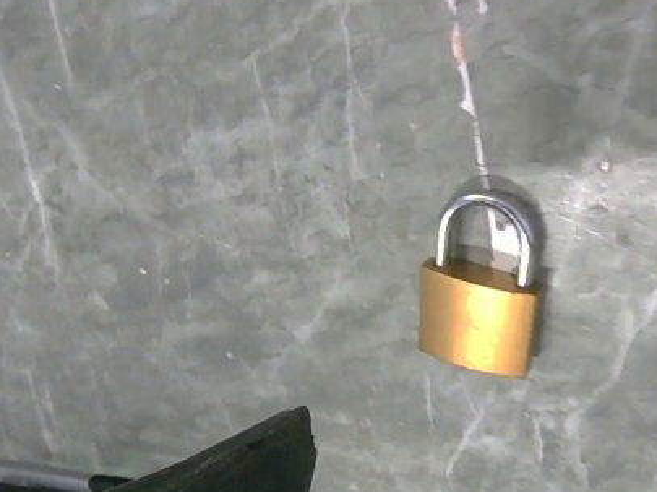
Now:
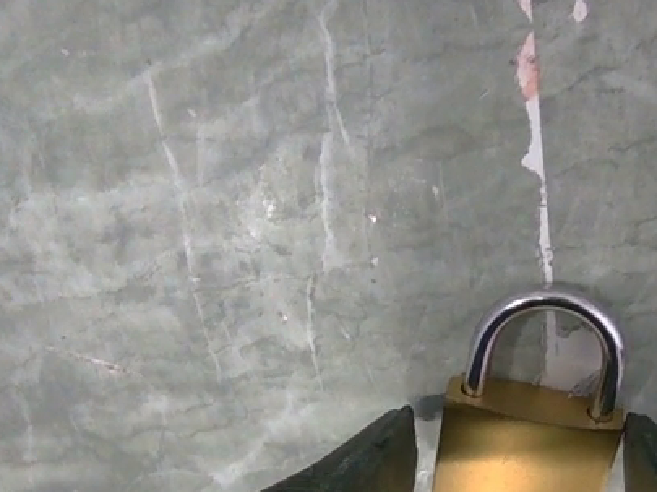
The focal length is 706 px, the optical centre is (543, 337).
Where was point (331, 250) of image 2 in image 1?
[356, 168]
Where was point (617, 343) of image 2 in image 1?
[530, 235]
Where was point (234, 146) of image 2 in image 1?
[299, 100]
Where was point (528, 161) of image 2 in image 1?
[464, 105]
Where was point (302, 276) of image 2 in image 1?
[340, 186]
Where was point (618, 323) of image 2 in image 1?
[531, 220]
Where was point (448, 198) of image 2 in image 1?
[420, 131]
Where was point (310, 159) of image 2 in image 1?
[340, 107]
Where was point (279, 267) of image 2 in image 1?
[327, 179]
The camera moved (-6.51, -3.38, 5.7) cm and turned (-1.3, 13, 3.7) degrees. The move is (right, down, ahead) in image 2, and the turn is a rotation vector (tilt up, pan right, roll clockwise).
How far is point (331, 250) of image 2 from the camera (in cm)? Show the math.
Match in image 1: (356, 168)
Lens distortion: small
Corrected for the turn = (356, 168) rotated by (1.3, -13, -3.7) degrees = (156, 153)
Parallax in x = 156 - 331 = -175 px
Pixels from centre = 156 - 543 = -387 px
Depth = (focal length * move right - pixels from centre * move ahead) / parallax = (706 * (-6.51) - (-387) * 5.7) / (-175) = (-4596.06 - (-2205.9)) / (-175) = -2390.16 / (-175) = 13.7 cm
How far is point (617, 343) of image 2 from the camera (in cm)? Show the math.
Match in image 1: (530, 235)
Lens distortion: small
Corrected for the turn = (530, 235) rotated by (1.3, -13, -3.7) degrees = (359, 221)
Parallax in x = 359 - 617 = -258 px
Pixels from centre = 359 - 543 = -184 px
Depth = (focal length * move right - pixels from centre * move ahead) / parallax = (706 * (-6.51) - (-184) * 5.7) / (-258) = (-4596.06 - (-1048.8)) / (-258) = -3547.26 / (-258) = 13.7 cm
